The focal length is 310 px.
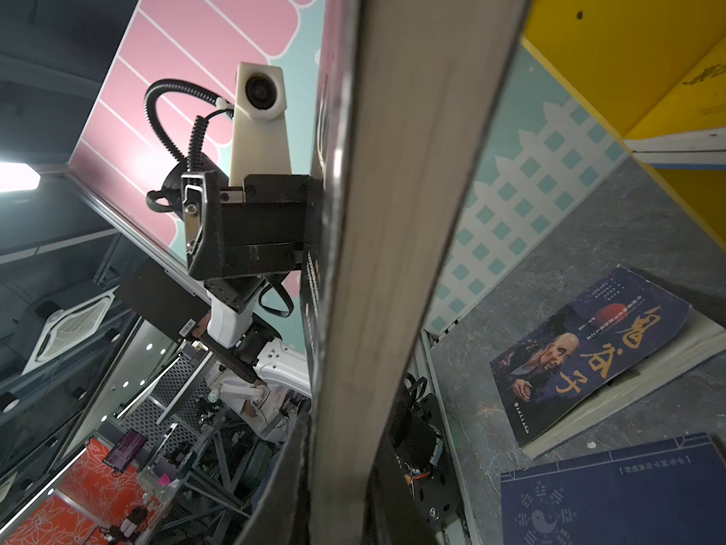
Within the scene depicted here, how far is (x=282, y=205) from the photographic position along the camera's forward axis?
222mm

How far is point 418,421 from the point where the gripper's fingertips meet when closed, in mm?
399

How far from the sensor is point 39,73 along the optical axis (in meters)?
1.753

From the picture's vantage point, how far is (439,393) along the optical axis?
569 millimetres

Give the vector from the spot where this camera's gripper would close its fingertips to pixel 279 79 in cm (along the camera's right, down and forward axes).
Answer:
(-5.2, -17.8, 11.5)

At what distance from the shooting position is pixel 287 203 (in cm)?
22.2

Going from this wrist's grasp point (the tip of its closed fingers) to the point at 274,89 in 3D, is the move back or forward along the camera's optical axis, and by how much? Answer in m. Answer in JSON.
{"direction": "forward", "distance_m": 0.118}

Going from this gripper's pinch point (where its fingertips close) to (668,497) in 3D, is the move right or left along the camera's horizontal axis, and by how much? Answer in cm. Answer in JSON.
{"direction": "right", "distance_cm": 23.7}

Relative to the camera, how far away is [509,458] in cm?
38.6

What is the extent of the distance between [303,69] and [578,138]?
57.0 cm

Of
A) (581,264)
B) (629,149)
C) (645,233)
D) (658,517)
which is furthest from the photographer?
(581,264)

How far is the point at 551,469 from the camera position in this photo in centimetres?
33.1

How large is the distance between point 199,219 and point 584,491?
38.8cm

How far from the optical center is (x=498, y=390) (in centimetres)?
43.9

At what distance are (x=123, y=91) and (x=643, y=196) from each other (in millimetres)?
1012

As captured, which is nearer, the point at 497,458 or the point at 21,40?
the point at 497,458

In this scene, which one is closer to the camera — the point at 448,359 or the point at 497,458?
the point at 497,458

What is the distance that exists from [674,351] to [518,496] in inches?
7.75

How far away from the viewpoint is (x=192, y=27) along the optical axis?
59.9 cm

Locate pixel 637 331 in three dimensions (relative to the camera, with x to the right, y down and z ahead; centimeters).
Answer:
(27.4, 5.5, 33.0)

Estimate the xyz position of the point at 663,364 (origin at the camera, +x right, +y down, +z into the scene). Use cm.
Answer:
(27.1, 7.7, 30.1)

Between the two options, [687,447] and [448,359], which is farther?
[448,359]

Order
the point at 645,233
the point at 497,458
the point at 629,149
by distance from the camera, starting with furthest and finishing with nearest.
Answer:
the point at 645,233 > the point at 497,458 > the point at 629,149

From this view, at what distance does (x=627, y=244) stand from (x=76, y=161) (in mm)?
1126

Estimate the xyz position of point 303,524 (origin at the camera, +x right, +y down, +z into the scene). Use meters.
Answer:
(-0.013, 0.052, 0.068)

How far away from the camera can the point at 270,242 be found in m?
0.219

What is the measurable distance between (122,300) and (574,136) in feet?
3.853
